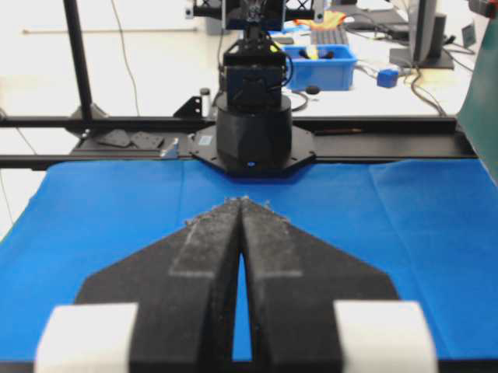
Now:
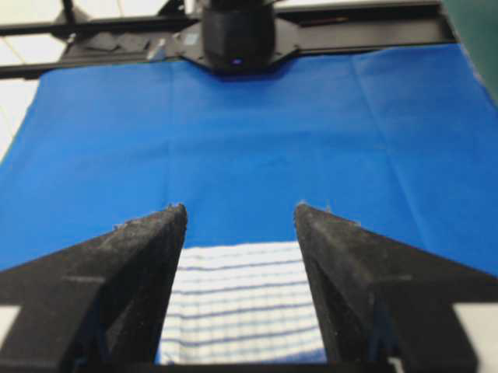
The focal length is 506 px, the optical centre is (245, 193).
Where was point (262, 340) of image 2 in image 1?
out of view
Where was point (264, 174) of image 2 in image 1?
hidden
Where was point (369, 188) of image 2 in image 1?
hidden
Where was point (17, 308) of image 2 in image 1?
on the gripper
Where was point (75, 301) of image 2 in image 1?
on the gripper
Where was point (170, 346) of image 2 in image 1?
out of view
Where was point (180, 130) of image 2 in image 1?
hidden
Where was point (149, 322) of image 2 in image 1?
on the gripper
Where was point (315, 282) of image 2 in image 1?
on the gripper
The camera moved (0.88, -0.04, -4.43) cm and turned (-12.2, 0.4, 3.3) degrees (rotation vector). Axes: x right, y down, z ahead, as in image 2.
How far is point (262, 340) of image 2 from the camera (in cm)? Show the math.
In image 1: out of view, so can't triangulate
Depth by eye ≈ 44.4 cm
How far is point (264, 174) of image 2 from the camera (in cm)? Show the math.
In image 1: hidden, so can't triangulate
Depth by eye ≈ 61.4 cm
